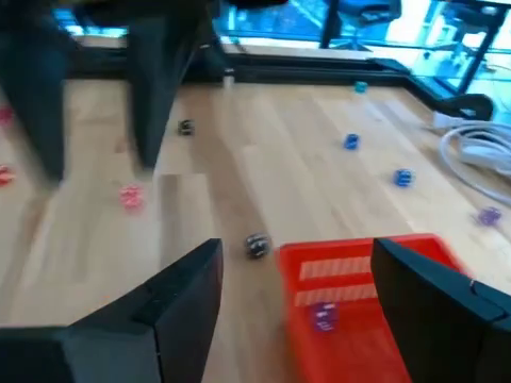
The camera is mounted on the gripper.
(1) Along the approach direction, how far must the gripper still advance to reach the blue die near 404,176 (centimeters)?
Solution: 25.0
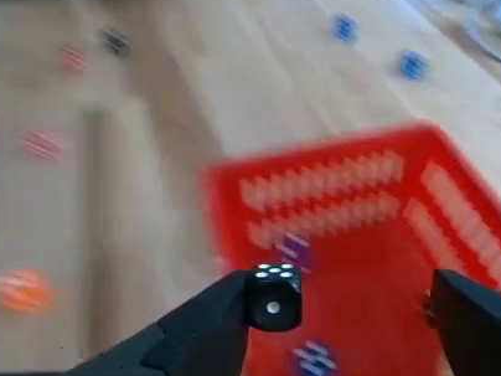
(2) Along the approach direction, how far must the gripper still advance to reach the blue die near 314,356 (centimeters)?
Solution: 4.1
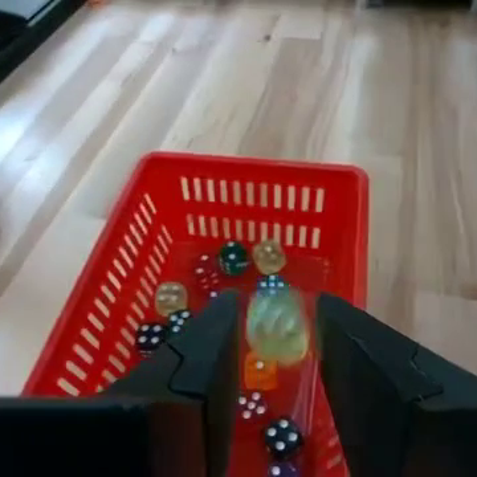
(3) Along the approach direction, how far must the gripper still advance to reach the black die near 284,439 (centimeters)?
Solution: 4.0
